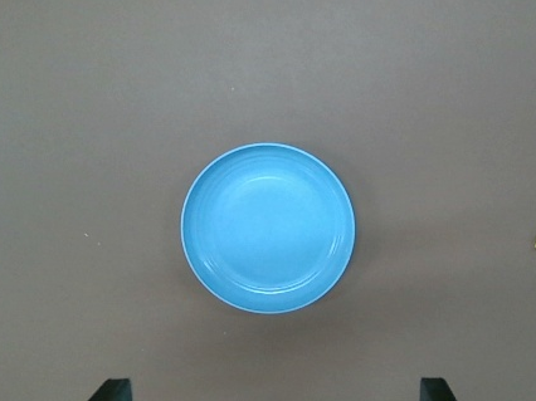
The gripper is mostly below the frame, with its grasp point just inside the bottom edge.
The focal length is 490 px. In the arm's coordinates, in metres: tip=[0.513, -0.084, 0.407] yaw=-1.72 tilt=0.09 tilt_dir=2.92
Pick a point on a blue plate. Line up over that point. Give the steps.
Blue plate: at (267, 213)
Where the gripper would land: (301, 196)
Error right in the picture ≈ -0.040 m
Error up in the picture ≈ -0.017 m
Picture right, in the arm's axes = (cos(yaw), sin(yaw)) = (cos(-1.72), sin(-1.72)) = (-0.149, -0.989)
Picture up, in the arm's axes = (-sin(yaw), cos(yaw)) = (0.989, -0.149)
Move = error right * picture right + error up * picture up = -0.040 * (-0.149, -0.989) + (-0.017) * (0.989, -0.149) = (-0.011, 0.042) m
New position = tip + move = (0.513, -0.084) + (-0.011, 0.042) = (0.502, -0.042) m
Length of the move = sqrt((-0.011)^2 + 0.042^2) = 0.043 m
Lined up already (within 0.02 m)? 0.043 >= 0.02, so no
